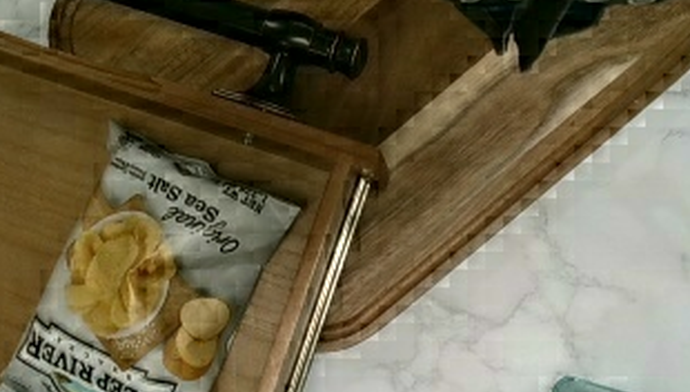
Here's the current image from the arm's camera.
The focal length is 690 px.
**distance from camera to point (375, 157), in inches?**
about 13.4in

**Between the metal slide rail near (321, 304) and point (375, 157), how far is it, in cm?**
about 9.0cm

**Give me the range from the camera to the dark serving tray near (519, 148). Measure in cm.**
about 43.0cm

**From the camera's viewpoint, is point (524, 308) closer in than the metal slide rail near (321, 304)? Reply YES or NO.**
NO

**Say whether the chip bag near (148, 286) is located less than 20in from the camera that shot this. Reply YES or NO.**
YES

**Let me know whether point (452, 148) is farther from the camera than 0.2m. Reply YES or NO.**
YES

